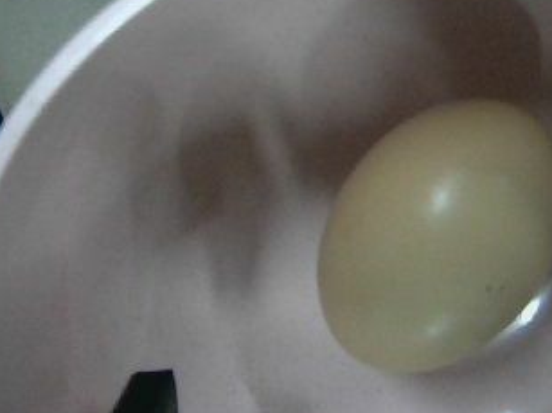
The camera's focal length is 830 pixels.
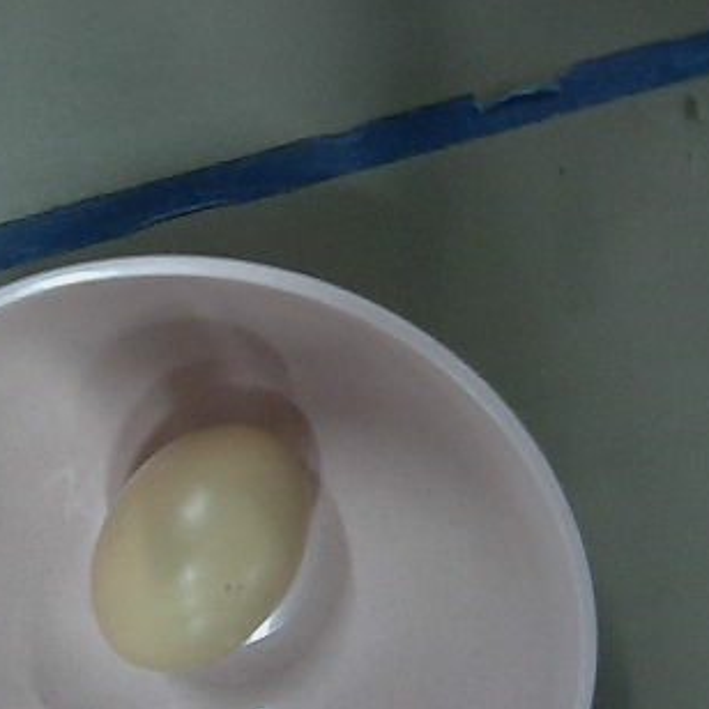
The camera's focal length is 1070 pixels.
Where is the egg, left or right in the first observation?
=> right
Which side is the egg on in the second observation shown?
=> left
